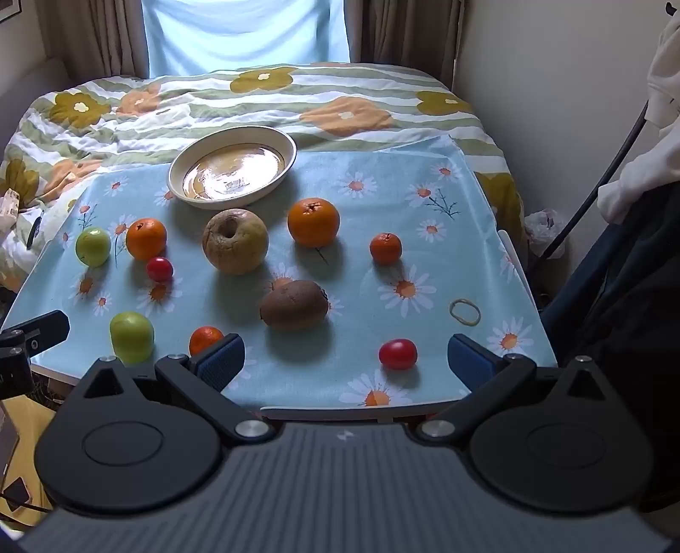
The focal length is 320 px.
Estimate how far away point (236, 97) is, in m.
1.014
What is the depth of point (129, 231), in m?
0.330
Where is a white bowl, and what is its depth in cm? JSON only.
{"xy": [267, 137], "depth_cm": 48.5}
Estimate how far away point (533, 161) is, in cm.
87.2
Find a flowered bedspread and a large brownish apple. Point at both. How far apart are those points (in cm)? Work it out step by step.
Flowered bedspread: at (114, 123), depth ~ 94.7 cm
Large brownish apple: at (234, 237), depth ~ 30.8 cm
Offset in the image plane ~ 97.7 cm
Depth offset = 94.7 - 30.8 = 63.9 cm
Distance = sqrt(offset in the image plane**2 + depth offset**2) = sqrt(97.7**2 + 63.9**2) = 116.7 cm
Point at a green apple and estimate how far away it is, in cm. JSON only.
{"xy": [93, 244], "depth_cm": 31.9}
